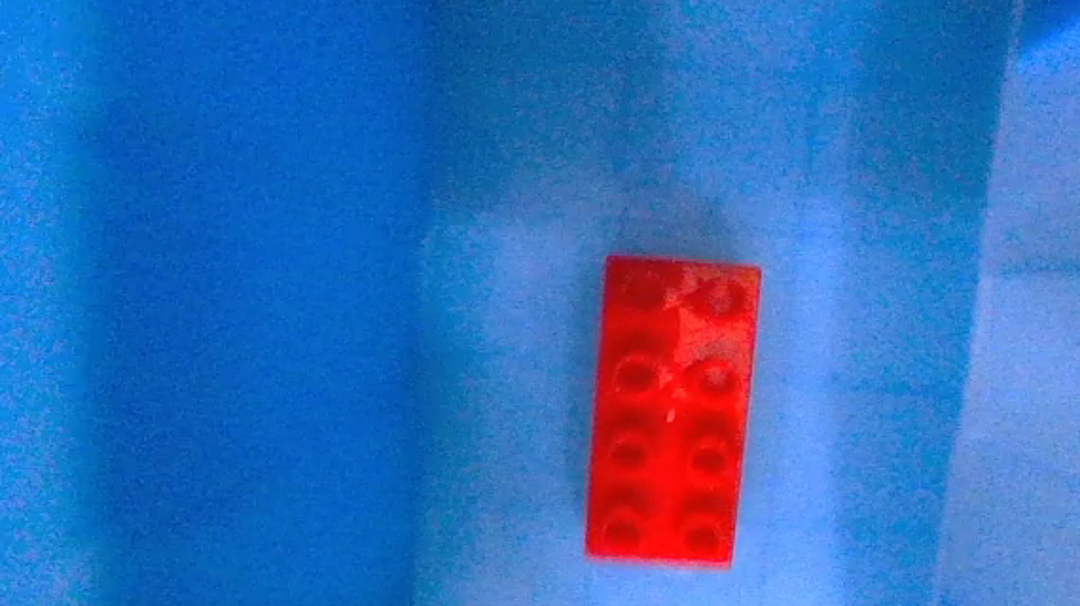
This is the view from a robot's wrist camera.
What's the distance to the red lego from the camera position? 148 mm
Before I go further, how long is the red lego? 62 mm
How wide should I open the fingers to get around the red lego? 30 mm
